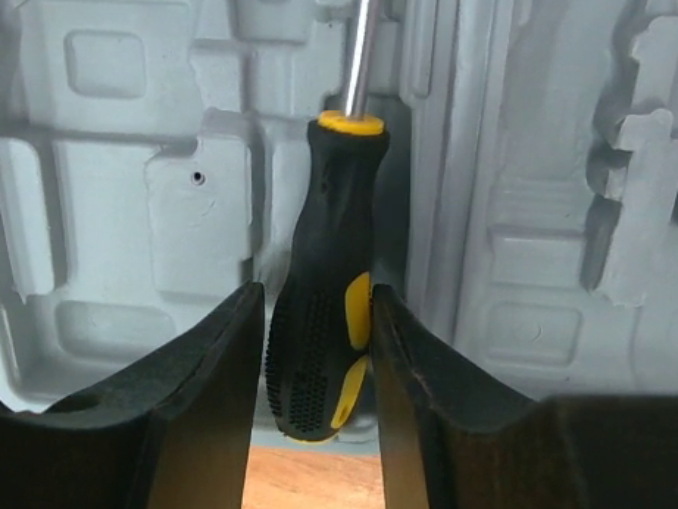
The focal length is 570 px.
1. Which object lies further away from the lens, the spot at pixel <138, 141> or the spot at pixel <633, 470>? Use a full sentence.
Depth comparison of the spot at pixel <138, 141> and the spot at pixel <633, 470>: the farther is the spot at pixel <138, 141>.
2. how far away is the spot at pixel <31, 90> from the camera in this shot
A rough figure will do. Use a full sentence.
The distance between the lens and the spot at pixel <31, 90> is 142 millimeters.
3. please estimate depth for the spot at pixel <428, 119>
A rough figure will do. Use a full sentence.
The spot at pixel <428, 119> lies at roughly 132 millimeters from the camera.
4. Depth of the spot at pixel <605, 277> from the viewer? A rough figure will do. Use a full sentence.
From the lens, the spot at pixel <605, 277> is about 142 millimeters away.
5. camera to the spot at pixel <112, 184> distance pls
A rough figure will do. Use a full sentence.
Looking through the camera, the spot at pixel <112, 184> is about 146 millimeters away.
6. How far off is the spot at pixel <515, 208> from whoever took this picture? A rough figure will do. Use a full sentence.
The spot at pixel <515, 208> sits 145 millimeters from the camera.
